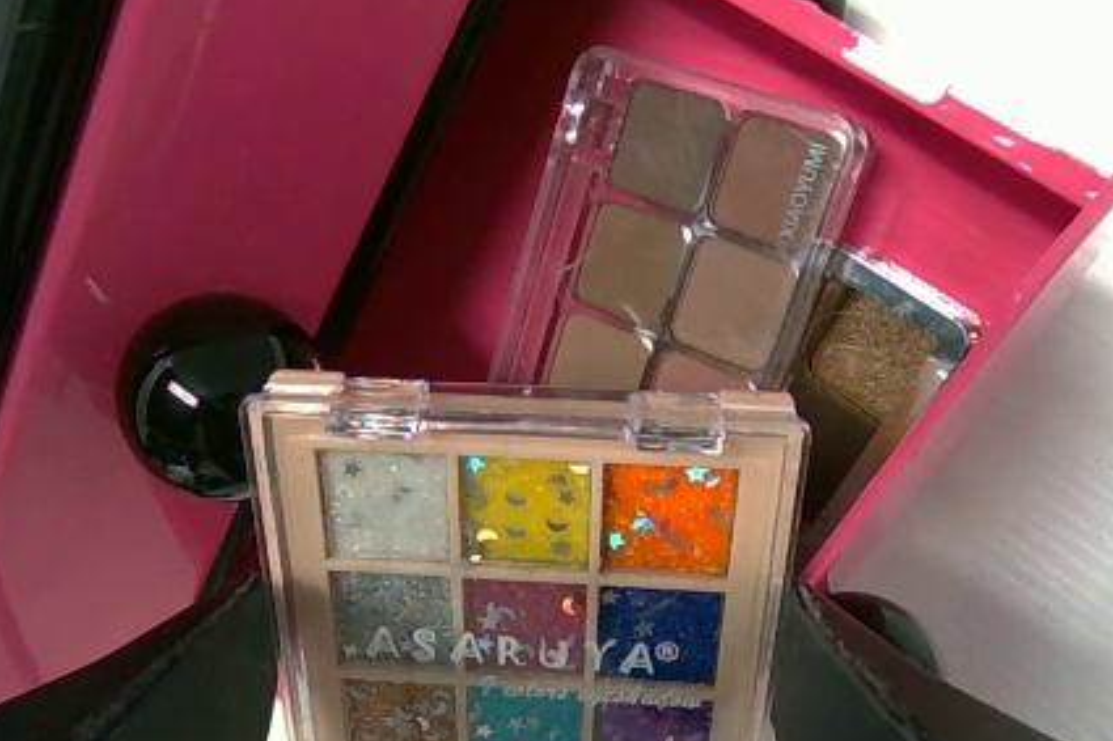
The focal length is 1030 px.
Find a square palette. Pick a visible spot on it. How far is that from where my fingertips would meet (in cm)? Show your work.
Where the fingertips would meet: pixel (528, 606), depth ≈ 14.9 cm
Square palette: pixel (527, 579), depth ≈ 14.1 cm
Ahead = object depth − fingertip depth = 14.1 − 14.9 = -0.8 cm
Right of the fingertips ≈ 0.0 cm
Down from the fingertips ≈ -0.5 cm
Total distance = √(ahead² + right² + down²) = √((-0.8)² + 0.0² + (-0.5)²) = 0.9 cm
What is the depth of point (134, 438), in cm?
14.7
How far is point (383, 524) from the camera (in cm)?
13.9
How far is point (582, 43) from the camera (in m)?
0.181
